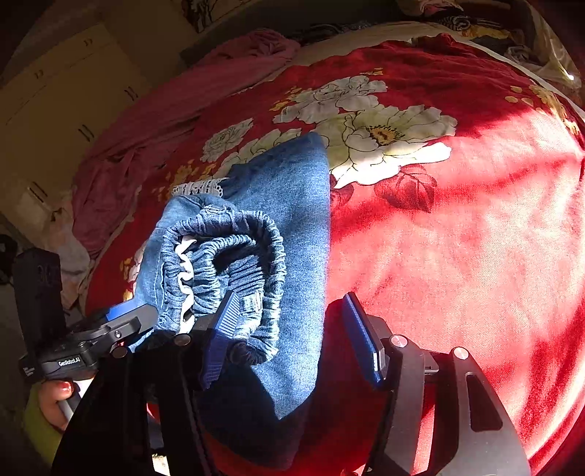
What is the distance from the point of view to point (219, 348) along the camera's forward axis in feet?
0.260

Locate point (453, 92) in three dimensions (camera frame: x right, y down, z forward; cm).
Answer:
(18.8, -17.0, 16.4)

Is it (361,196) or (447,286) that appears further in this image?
(361,196)

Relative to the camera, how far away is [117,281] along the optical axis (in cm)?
28.1

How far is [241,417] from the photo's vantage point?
8.4 centimetres

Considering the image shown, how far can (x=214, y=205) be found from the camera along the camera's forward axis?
16.6 cm

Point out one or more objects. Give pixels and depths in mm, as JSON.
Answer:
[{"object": "waistband", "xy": [234, 264], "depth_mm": 136}, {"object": "pants", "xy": [292, 227], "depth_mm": 136}]

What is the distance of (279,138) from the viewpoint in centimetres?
25.2

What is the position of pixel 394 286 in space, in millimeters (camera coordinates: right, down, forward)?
(54, 24, 105)

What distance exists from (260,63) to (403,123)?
872 mm

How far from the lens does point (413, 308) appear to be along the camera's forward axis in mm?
94

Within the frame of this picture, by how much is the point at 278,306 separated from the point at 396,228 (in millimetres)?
80

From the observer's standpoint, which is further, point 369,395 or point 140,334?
point 140,334

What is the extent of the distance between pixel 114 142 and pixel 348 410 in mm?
882

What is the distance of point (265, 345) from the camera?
10.4 centimetres

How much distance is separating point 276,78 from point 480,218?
1.984 feet

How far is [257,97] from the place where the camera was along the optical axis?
1.562 feet

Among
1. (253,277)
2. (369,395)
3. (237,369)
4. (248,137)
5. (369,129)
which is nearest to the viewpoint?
(369,395)
